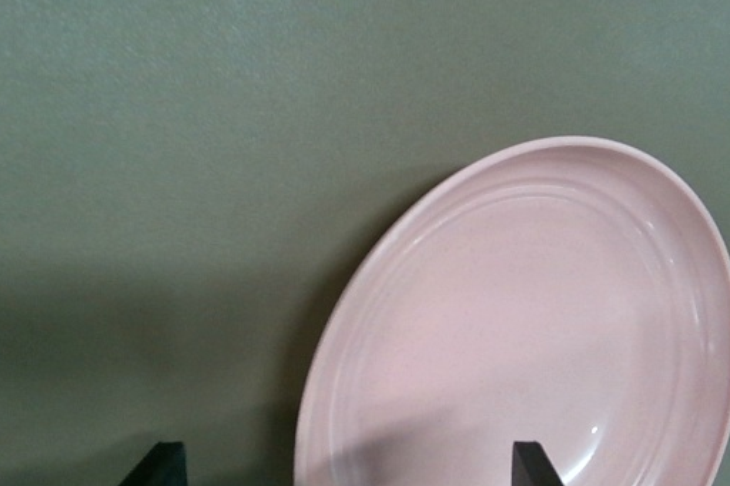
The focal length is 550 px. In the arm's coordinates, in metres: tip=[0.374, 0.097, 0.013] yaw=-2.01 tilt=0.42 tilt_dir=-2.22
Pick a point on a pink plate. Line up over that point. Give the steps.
Pink plate: at (549, 302)
Going straight down, the gripper lands at: (336, 435)
Gap right in the picture ≈ 0.093 m
Gap up in the picture ≈ 0.028 m
Picture right, in the arm's axes = (cos(yaw), sin(yaw)) = (cos(-2.01), sin(-2.01)) = (-0.425, -0.905)
Picture up, in the arm's axes = (-sin(yaw), cos(yaw)) = (0.905, -0.425)
Move = gap right × picture right + gap up × picture up = 0.093 × (-0.425, -0.905) + 0.028 × (0.905, -0.425) = (-0.014, -0.096) m
Target = tip + move = (0.374, 0.097) + (-0.014, -0.096) = (0.360, 0.001) m
Distance to move = √((-0.014)² + (-0.096)²) = 0.097 m
Lined up to begin with (within 0.02 m)? 0.097 ≥ 0.02, so no
